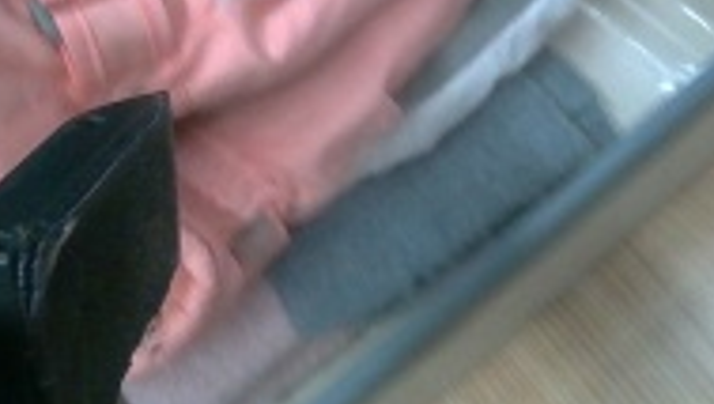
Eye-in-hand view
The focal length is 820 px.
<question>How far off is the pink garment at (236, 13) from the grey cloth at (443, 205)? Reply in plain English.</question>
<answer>A straight line from the grey cloth at (443, 205) to the pink garment at (236, 13) would be 4.3 inches long.</answer>
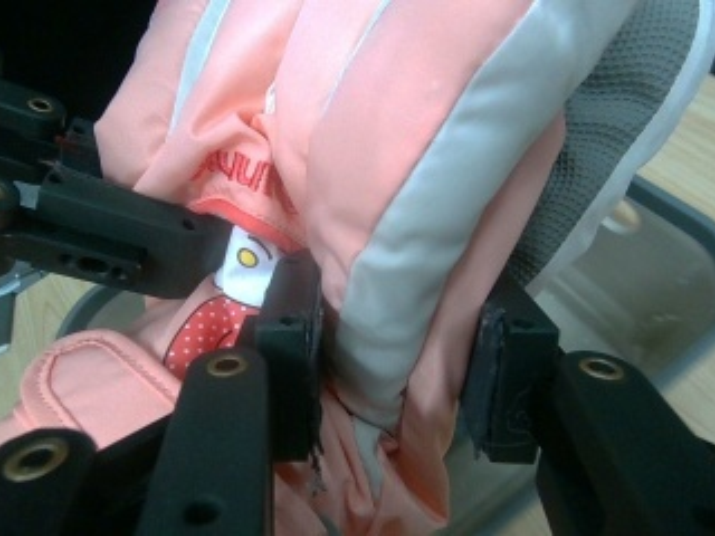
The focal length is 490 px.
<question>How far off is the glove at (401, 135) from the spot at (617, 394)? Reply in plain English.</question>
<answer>A straight line from the spot at (617, 394) to the glove at (401, 135) would be 1.7 inches long.</answer>
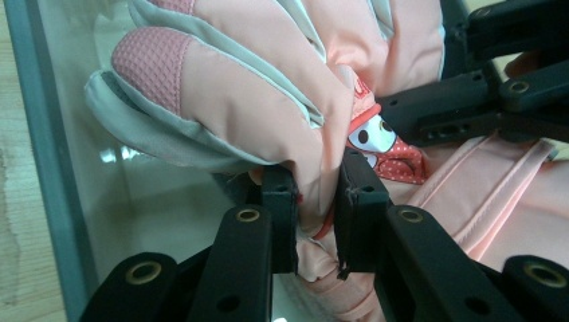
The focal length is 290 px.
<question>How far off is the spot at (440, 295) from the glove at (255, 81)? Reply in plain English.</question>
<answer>A straight line from the glove at (255, 81) to the spot at (440, 295) would be 2.3 inches long.</answer>
